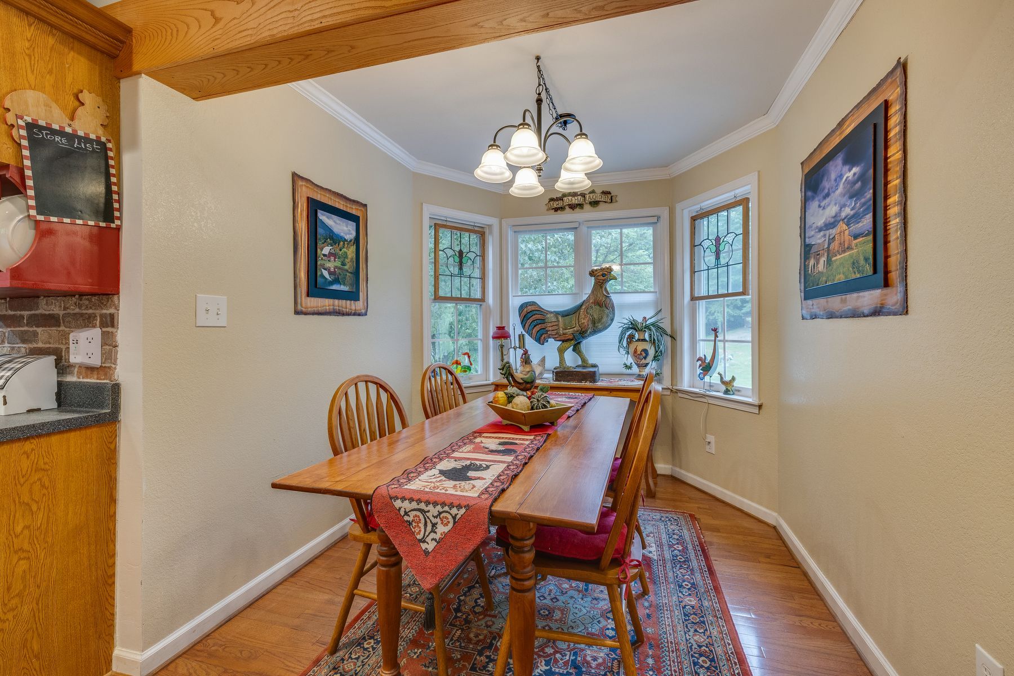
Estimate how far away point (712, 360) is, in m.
3.283
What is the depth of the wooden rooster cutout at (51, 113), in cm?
141.5
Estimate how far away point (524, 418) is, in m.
1.826
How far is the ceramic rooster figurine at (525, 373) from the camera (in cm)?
206.6
